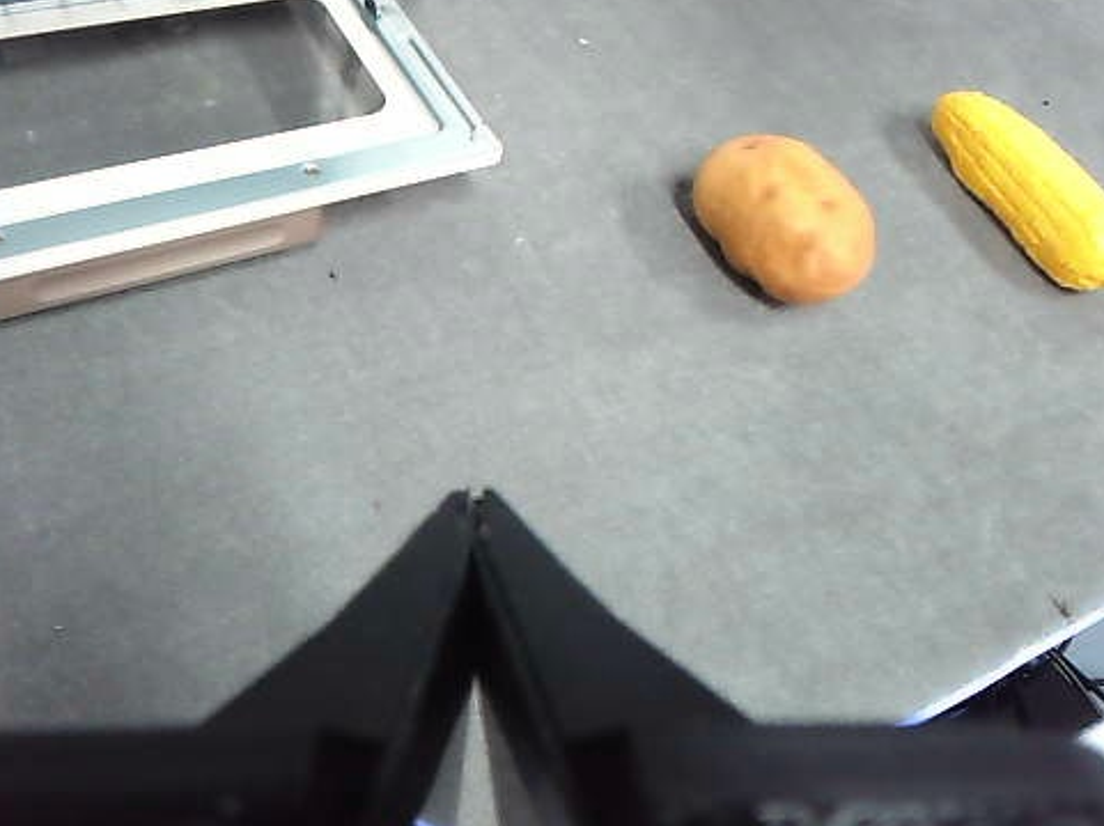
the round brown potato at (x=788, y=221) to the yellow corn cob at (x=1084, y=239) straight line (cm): 16.8
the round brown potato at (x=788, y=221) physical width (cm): 6.1
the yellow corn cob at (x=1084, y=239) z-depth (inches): 20.0
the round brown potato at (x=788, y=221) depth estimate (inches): 17.9
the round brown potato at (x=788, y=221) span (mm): 89
